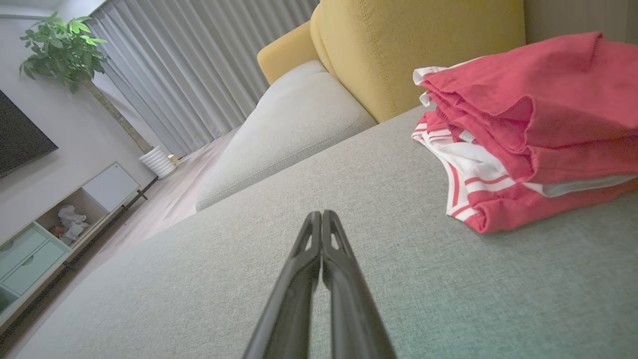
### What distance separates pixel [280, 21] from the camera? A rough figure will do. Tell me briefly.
123 inches, roughly.

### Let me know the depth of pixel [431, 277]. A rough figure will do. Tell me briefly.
Close to 6 inches.

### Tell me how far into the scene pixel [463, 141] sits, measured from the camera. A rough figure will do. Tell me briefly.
Roughly 9 inches from the viewpoint.

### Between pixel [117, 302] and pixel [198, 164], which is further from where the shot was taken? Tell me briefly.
That's pixel [198, 164].

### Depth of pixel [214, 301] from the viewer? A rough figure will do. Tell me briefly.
I'd estimate 9 inches.

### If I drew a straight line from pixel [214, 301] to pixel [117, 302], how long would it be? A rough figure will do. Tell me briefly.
Straight line: 8 inches.

